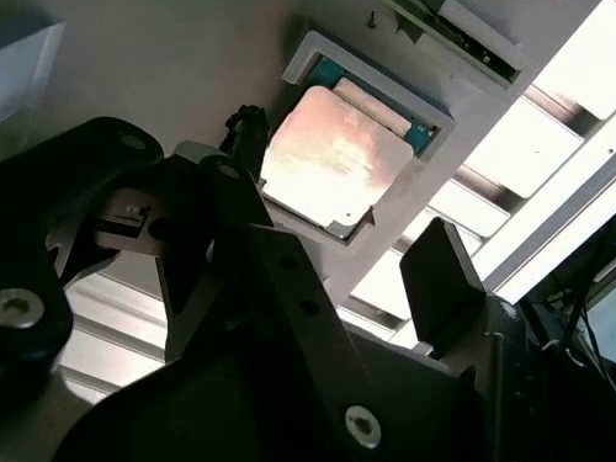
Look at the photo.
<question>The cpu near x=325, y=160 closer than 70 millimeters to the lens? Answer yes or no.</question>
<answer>No</answer>
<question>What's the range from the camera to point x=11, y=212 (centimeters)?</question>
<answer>7.7 centimeters</answer>
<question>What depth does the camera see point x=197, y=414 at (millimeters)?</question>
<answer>66 millimeters</answer>
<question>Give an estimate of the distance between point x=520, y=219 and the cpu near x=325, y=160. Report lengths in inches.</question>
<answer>3.7 inches</answer>
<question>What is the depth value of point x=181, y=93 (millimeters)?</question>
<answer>167 millimeters</answer>
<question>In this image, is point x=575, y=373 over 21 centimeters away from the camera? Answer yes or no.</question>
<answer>No</answer>
